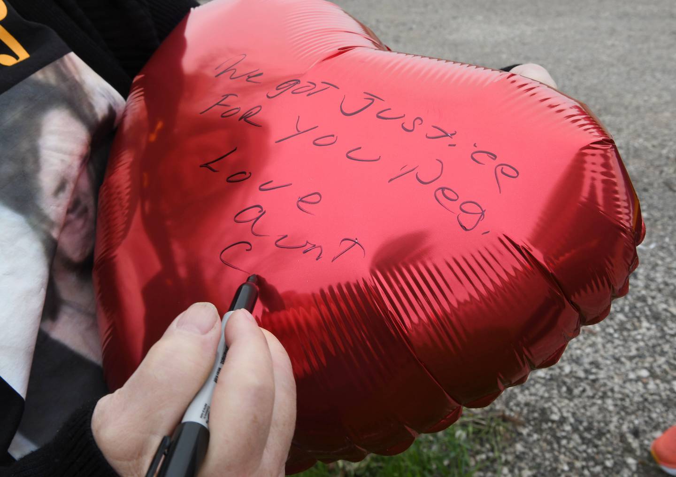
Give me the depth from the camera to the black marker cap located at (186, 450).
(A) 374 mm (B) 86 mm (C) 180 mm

A

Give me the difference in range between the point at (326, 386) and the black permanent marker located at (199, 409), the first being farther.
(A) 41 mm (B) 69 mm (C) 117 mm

B

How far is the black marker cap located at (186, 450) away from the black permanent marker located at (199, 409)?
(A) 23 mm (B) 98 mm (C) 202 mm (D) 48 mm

A

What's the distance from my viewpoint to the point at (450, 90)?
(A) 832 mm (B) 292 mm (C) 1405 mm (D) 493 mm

D

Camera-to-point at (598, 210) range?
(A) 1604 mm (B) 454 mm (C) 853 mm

B

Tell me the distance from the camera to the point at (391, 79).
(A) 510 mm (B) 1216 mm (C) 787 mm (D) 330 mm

A

